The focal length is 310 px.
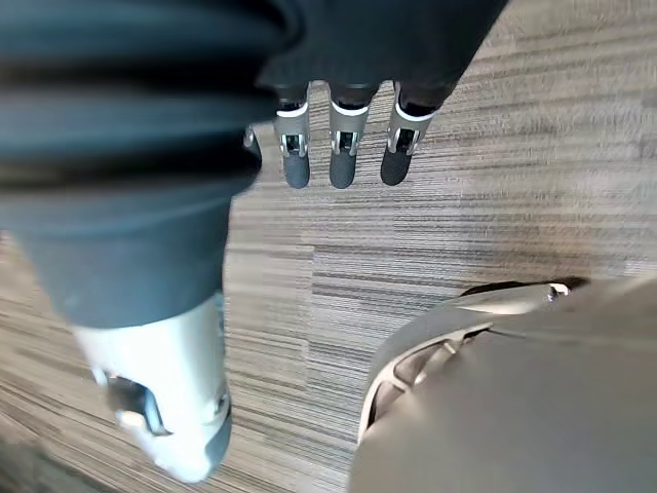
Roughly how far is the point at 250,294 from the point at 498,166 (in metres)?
0.536

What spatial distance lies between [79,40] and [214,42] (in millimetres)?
17

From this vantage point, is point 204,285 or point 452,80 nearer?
point 204,285

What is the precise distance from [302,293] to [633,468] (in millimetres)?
563

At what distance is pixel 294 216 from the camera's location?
0.641 m

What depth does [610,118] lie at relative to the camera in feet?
1.437

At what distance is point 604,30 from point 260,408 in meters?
0.907

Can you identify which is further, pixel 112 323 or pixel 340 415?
pixel 340 415

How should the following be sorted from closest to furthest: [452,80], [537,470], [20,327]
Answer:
[452,80], [537,470], [20,327]

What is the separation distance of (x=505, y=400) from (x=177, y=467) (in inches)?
5.92

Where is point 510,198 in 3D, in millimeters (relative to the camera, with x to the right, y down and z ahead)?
(303, -95, 493)

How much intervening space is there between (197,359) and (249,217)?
630 mm

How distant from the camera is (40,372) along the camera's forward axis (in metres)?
0.964

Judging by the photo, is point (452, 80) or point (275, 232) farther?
point (275, 232)

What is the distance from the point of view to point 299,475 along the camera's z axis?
679 mm

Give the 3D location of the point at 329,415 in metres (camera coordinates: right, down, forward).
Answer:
(0.018, 0.329, 0.649)

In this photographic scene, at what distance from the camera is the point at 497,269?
50.8 centimetres

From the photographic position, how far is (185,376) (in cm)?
7.2

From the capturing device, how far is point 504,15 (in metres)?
0.471

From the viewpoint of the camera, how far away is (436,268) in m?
0.543

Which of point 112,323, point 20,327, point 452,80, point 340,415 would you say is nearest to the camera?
point 112,323

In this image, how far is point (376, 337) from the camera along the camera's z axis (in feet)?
1.947

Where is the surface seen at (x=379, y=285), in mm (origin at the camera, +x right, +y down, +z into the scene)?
(112, 50, 585)
